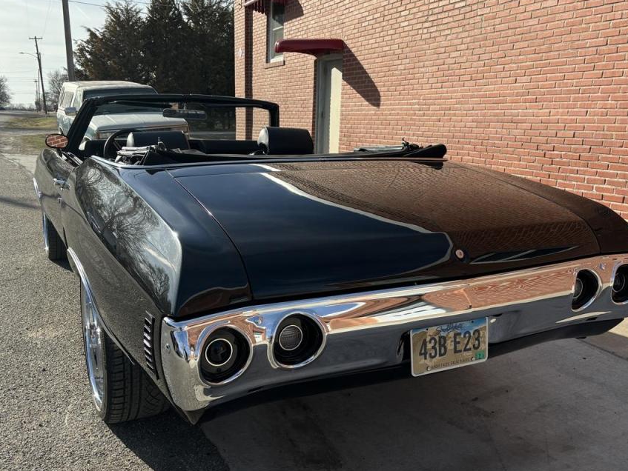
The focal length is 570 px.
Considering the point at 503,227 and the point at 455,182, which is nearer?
the point at 503,227

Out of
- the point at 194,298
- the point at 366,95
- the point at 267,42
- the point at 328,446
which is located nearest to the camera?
the point at 194,298

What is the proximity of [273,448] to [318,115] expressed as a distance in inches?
384

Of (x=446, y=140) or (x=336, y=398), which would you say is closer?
(x=336, y=398)

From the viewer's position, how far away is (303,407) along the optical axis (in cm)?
269

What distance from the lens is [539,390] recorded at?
9.59 ft

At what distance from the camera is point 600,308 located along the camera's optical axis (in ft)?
7.59

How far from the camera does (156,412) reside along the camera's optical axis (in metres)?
2.39

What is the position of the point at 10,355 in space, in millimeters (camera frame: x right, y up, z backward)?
(-1704, -671, -3133)

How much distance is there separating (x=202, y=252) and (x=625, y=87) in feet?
17.2

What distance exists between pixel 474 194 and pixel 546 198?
0.32m

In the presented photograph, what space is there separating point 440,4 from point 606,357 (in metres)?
5.92

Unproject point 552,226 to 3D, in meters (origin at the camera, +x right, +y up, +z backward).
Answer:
(0.91, 0.03, -2.23)

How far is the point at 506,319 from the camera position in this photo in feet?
6.85

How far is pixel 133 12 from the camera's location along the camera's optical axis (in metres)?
30.5

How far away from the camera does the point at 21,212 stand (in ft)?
23.7

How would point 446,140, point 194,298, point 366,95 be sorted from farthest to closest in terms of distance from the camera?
point 366,95 → point 446,140 → point 194,298

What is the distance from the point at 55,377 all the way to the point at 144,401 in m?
0.86

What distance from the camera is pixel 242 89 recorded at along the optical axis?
14.8 m

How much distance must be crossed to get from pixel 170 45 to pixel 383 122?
2421 centimetres

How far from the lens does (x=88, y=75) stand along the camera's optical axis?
102ft

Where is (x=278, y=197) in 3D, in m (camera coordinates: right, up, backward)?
(-0.13, 0.14, -2.16)

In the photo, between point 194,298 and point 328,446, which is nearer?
point 194,298
